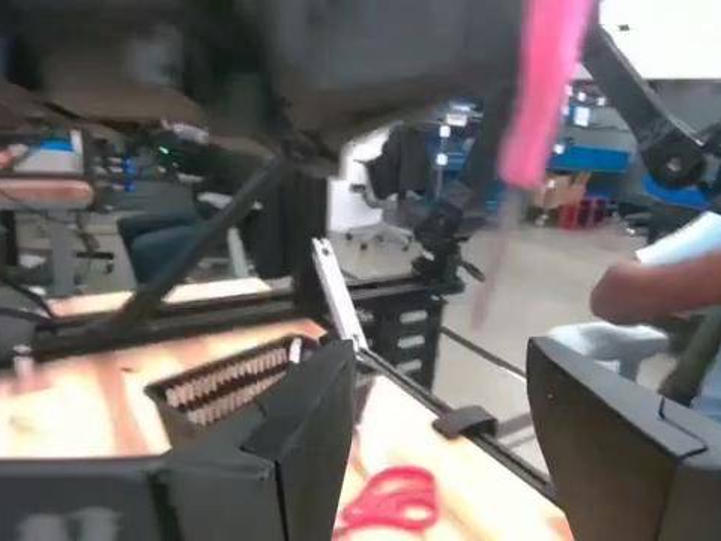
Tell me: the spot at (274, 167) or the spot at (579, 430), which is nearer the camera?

the spot at (579, 430)

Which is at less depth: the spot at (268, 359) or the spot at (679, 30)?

the spot at (268, 359)

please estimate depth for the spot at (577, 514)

3.1 inches

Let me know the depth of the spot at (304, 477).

2.6 inches

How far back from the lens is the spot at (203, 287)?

27.6 inches

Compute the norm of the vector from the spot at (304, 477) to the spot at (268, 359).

15.6 inches

